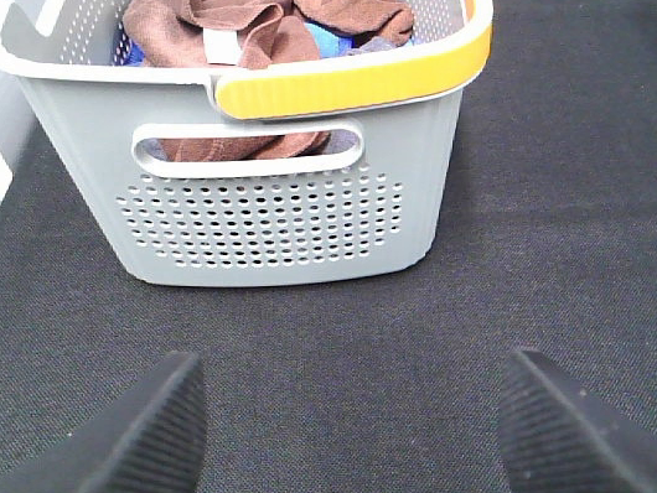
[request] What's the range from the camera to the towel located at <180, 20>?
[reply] Roughly 48.4 cm from the viewpoint.
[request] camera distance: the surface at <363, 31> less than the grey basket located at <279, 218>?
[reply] No.
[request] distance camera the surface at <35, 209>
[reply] I'd estimate 49.3 cm.
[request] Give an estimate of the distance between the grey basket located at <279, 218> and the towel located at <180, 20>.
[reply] Close to 21.9 cm.
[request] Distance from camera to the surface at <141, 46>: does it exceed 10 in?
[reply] Yes.
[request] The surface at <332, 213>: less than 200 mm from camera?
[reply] No.
